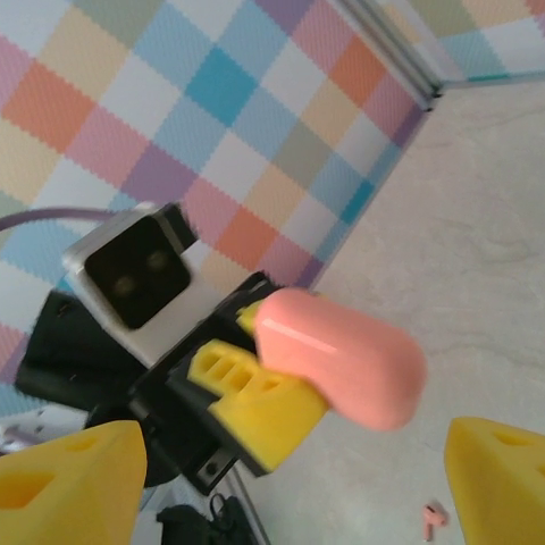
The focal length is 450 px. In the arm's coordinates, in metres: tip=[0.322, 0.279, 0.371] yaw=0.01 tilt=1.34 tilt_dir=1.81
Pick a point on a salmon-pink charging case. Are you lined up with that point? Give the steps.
Salmon-pink charging case: pixel (343, 354)
Where the gripper would land if lowered vertically: right of the image
Offset right in the image ≈ -0.005 m
Offset up in the image ≈ 0.037 m
Image right, in the arm's axes = (cos(yaw), sin(yaw)) = (cos(0.01), sin(0.01)) = (1.000, 0.010)
Image up, in the arm's axes = (-sin(yaw), cos(yaw)) = (-0.010, 1.000)
Move = offset right · image right + offset up · image up = -0.005 · (1.000, 0.010) + 0.037 · (-0.010, 1.000) = (-0.005, 0.037) m
New position = tip + move = (0.322, 0.279) + (-0.005, 0.037) = (0.317, 0.316) m
Length of the move = √((-0.005)² + 0.037²) = 0.037 m
Lined up (within 0.02 m)? 0.037 ≥ 0.02, so no
